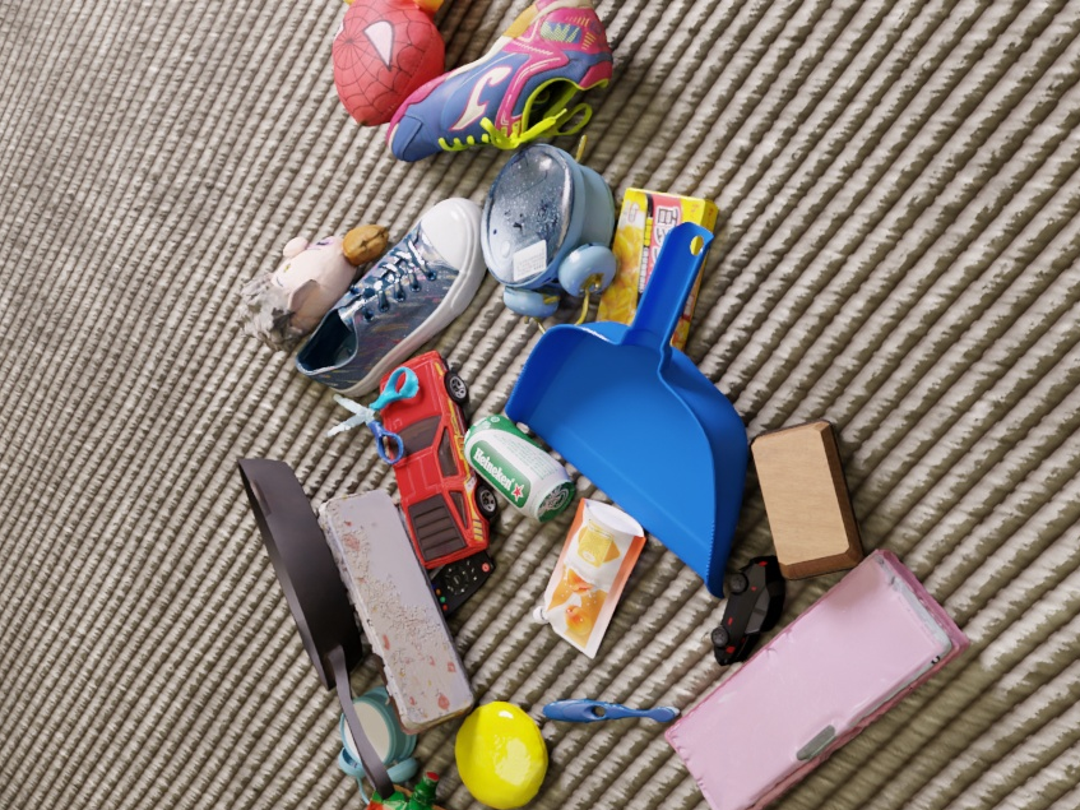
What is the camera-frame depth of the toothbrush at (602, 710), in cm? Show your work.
Opposite edges: (542, 710), (679, 710)
True size across the line of sight ≈ 11.4 cm
Size in the image = 679 - 542 = 137 px
Focal length ≈ 1170 px
Distance = focal length × true size / size in the image = 1170 × 11.4 / 137 = 97.4 cm
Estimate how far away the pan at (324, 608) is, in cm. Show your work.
Opposite edges: (263, 459), (392, 792)
True size across the line of sight ≈ 31.8 cm
Size in the image = √((392 - 263)² + (792 - 459)²) = 357 px
Distance = focal length × true size / size in the image = 1170 × 31.8 / 357 = 104.2 cm
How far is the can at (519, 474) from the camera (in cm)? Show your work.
Opposite edges: (473, 424), (563, 510)
True size across the line of sight ≈ 10.7 cm
Size in the image = √((563 - 473)² + (510 - 424)²) = 124 px
Distance = focal length × true size / size in the image = 1170 × 10.7 / 124 = 101.0 cm
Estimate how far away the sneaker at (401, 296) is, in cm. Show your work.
Opposite edges: (478, 203), (308, 377)
True size across the line of sight ≈ 22.2 cm
Size in the image = √((478 - 308)² + (377 - 203)²) = 243 px
Distance = focal length × true size / size in the image = 1170 × 22.2 / 243 = 106.9 cm
